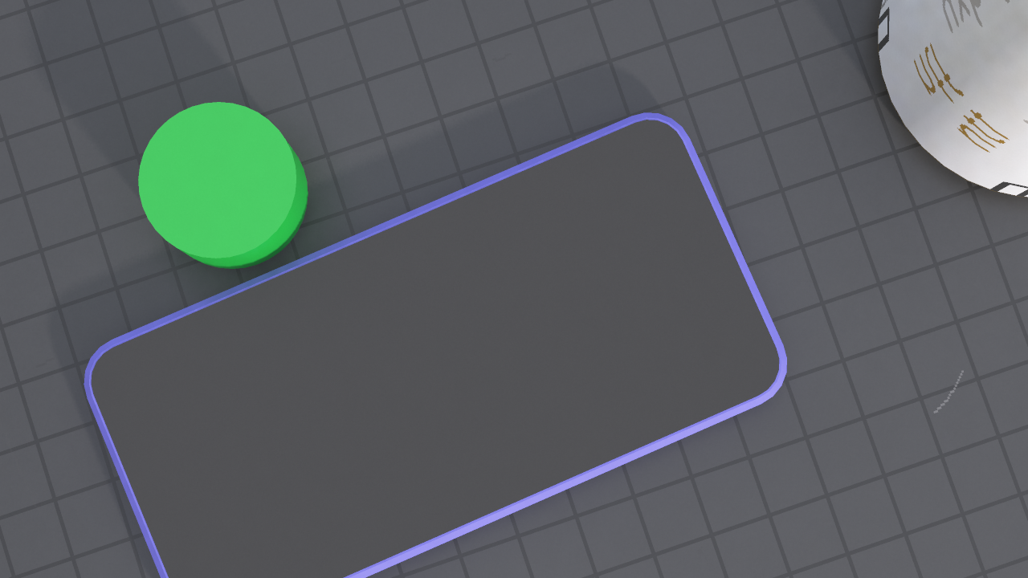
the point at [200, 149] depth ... 37.7 cm.
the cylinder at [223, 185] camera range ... 37.7 cm.
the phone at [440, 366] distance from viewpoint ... 38.5 cm.
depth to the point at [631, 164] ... 39.0 cm.
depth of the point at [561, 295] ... 38.7 cm.
